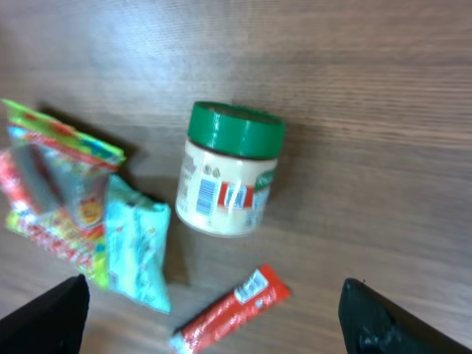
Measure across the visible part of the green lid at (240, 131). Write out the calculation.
Actual size ≈ 6.1 cm
Opposite edges: (191, 120), (282, 141)
Apparent size = √((282 - 191)² + (141 - 120)²) = 93 px
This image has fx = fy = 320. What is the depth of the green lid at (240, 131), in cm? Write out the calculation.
Distance = focal length × actual size / apparent size = 320 × 6.1 / 93 = 21.0 cm
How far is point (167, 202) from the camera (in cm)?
30.5
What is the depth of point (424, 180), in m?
0.220
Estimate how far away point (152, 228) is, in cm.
27.7
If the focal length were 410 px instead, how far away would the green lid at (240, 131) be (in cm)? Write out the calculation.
Distance = focal length × actual size / apparent size = 410 × 6.1 / 93 = 26.9 cm
